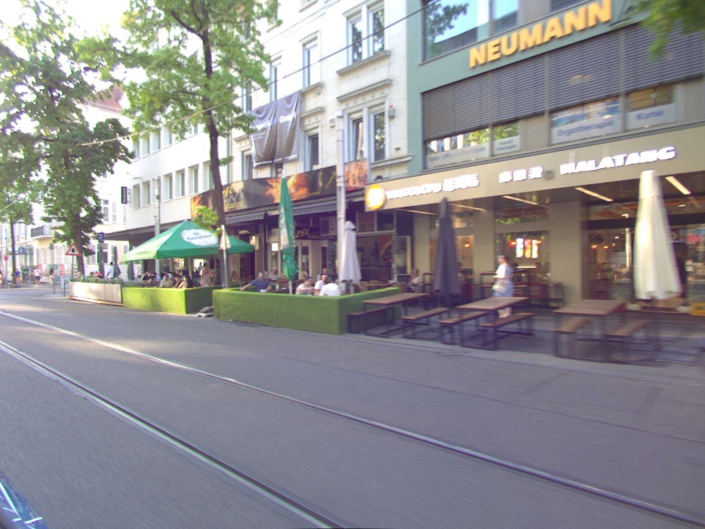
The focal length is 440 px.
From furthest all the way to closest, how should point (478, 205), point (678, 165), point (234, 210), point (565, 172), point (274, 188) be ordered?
point (234, 210)
point (274, 188)
point (478, 205)
point (565, 172)
point (678, 165)

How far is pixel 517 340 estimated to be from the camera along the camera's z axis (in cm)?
847

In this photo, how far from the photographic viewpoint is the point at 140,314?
15456 millimetres

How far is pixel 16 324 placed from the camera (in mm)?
12663

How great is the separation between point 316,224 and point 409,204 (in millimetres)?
7021

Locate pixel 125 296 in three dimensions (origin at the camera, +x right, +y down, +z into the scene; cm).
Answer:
(-940, 131, 1810)

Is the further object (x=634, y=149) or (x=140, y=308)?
(x=140, y=308)

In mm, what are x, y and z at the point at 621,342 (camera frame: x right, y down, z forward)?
(4708, 1319, 7766)

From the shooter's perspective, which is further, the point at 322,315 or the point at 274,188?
the point at 274,188

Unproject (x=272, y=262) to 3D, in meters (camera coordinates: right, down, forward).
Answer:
(-3.81, -0.10, 21.06)

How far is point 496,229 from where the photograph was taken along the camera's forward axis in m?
13.0

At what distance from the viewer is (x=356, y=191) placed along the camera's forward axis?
44.8 ft

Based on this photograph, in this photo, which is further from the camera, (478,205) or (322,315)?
(478,205)

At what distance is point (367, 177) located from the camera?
13.5 meters

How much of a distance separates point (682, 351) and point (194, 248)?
14.7m

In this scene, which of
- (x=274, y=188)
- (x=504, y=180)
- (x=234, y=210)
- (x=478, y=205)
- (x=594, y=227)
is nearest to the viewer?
(x=504, y=180)

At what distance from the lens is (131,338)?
952cm

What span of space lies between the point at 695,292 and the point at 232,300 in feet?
55.3

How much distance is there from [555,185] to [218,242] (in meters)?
10.4

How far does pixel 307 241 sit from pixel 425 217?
6136 millimetres

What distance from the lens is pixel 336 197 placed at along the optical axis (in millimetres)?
14110

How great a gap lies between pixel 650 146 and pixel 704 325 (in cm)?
371

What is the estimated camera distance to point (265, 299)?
11.7 m
